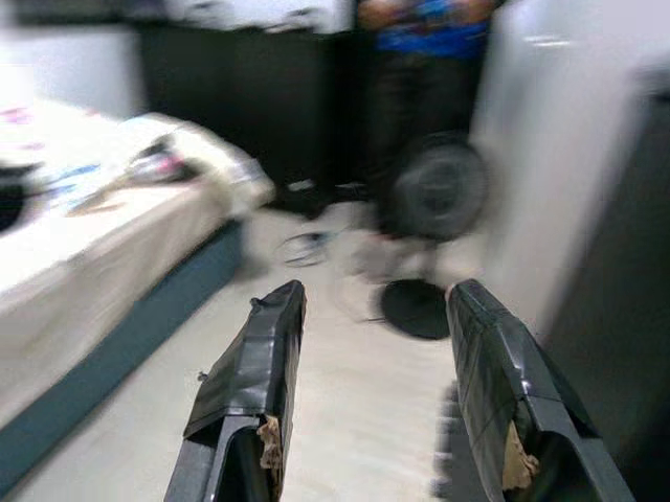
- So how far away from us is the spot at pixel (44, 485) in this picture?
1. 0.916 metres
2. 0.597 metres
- 1
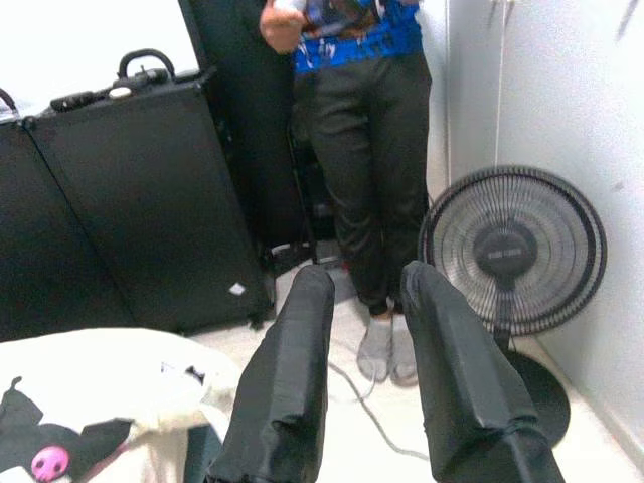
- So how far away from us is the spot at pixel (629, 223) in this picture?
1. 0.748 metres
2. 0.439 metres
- 1
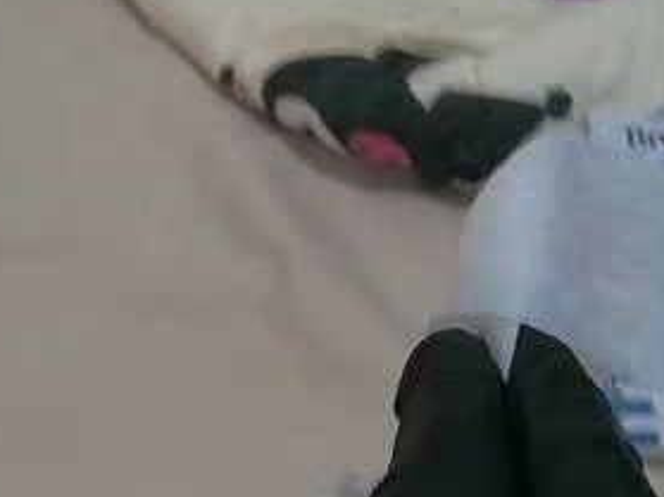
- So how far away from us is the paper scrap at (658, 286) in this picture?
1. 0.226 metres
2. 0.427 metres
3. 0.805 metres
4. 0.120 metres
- 4
